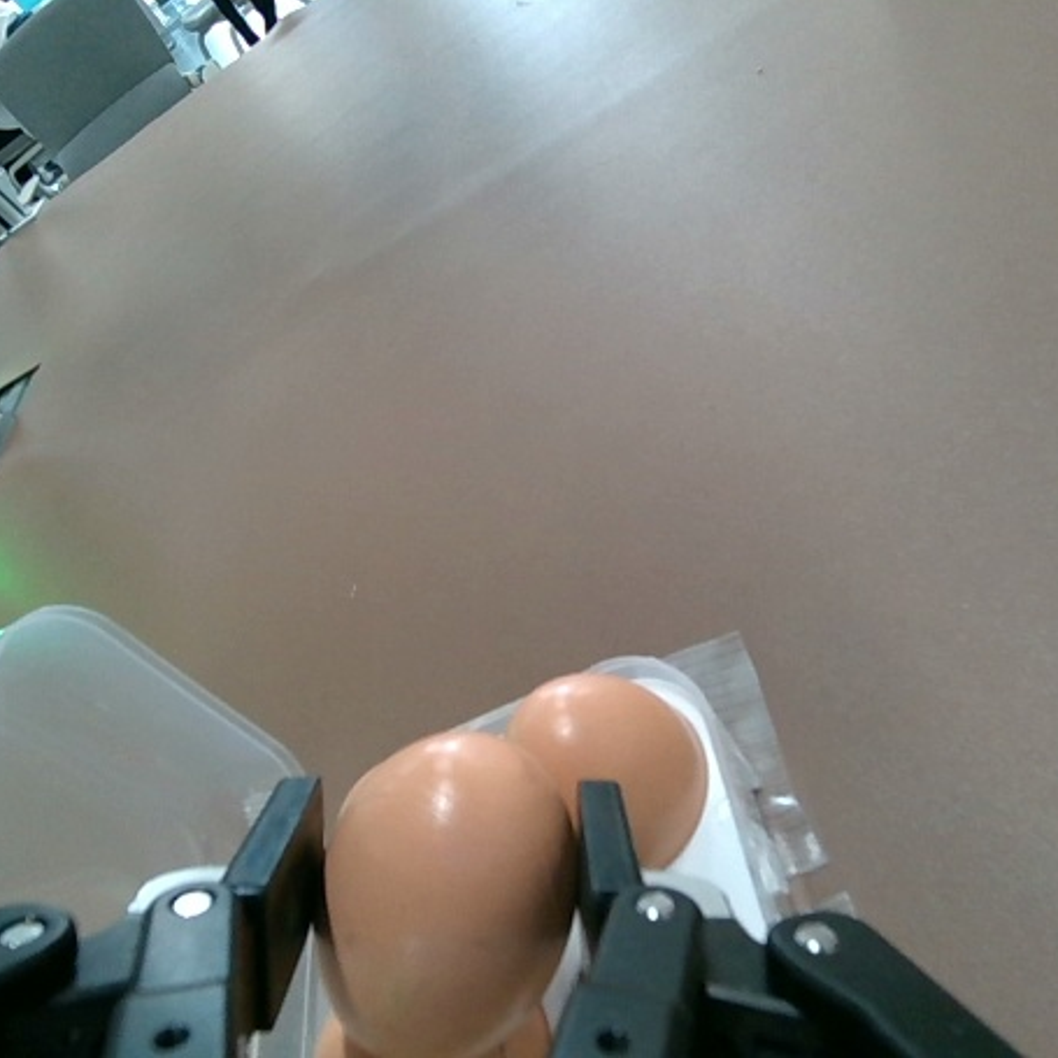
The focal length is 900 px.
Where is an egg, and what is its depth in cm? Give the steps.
Position in the image: (591, 726)
Edges: (521, 704), (701, 809)
Size in the image = sqrt((701 - 521)^2 + (809 - 704)^2) = 208 px
Physical size ≈ 4.2 cm
Depth = focal length * physical size / size in the image = 900 * 4.2 / 208 = 18.2 cm
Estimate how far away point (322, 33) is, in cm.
96.8
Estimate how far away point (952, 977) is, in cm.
17.0
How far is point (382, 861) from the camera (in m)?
0.14
